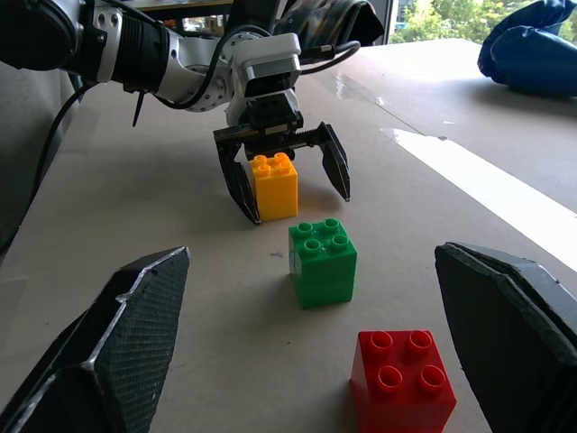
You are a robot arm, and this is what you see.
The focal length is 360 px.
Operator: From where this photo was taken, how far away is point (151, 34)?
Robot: The depth is 303 mm.
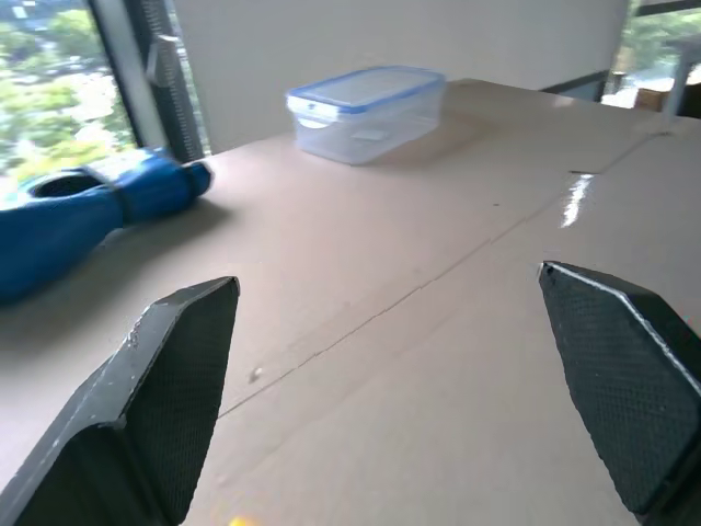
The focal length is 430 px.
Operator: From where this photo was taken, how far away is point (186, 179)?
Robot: The depth is 446 mm.
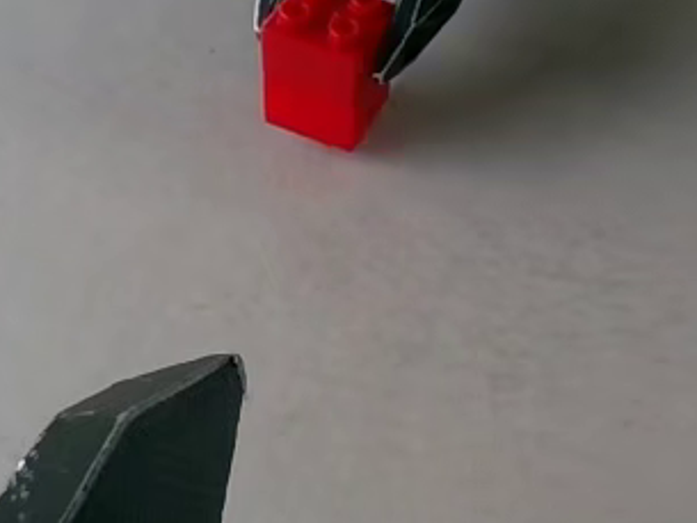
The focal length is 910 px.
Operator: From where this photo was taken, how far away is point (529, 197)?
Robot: The depth is 278 mm.
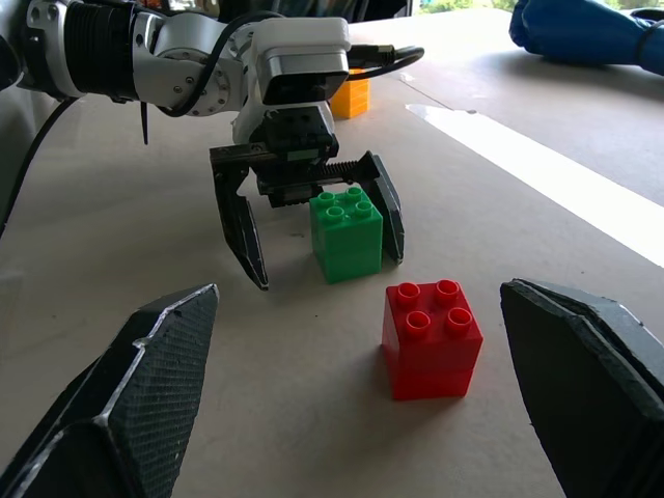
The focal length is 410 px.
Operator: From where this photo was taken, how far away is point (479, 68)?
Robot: The depth is 518 mm.
